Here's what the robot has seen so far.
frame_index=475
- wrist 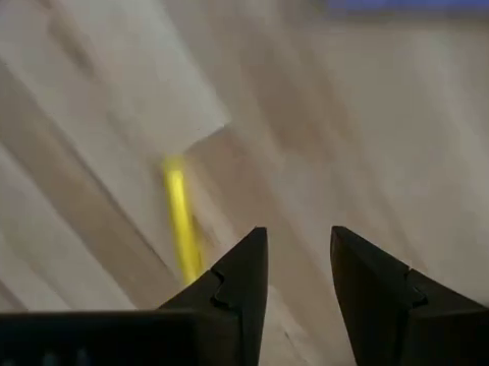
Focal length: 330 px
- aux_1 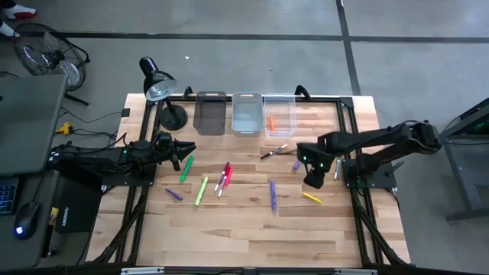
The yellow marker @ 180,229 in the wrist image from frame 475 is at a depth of 19 centimetres.
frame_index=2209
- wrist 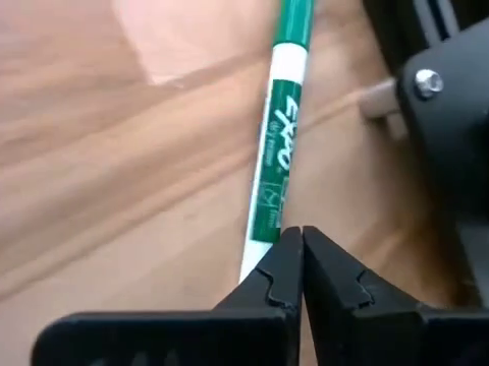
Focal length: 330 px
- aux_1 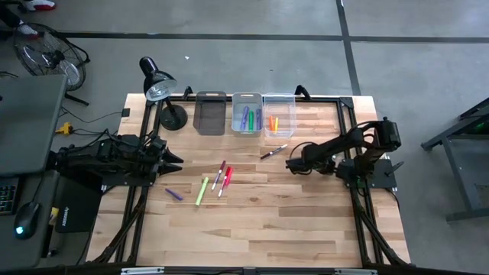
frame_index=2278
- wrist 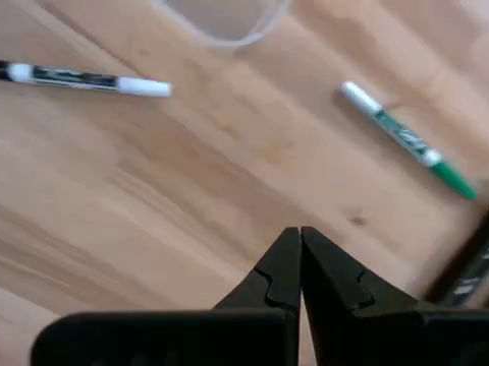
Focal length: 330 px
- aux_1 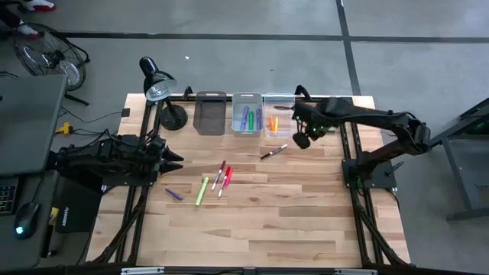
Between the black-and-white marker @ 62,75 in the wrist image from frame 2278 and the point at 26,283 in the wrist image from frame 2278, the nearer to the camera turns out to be the black-and-white marker @ 62,75 in the wrist image from frame 2278.
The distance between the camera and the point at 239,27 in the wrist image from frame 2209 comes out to 12 centimetres.
